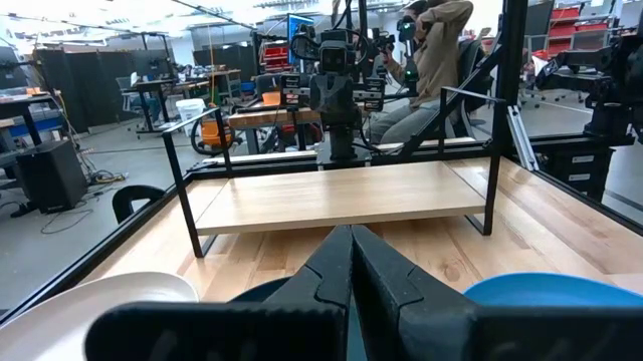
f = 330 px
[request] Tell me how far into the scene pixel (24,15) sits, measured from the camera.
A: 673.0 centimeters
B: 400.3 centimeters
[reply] B
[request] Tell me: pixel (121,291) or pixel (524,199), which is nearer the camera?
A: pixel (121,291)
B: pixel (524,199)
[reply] A
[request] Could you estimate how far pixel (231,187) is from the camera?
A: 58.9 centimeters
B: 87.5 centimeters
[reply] A
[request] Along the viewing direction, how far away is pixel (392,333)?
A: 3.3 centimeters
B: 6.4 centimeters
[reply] B
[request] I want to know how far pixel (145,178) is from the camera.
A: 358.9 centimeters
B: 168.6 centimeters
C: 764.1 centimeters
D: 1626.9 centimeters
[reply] A
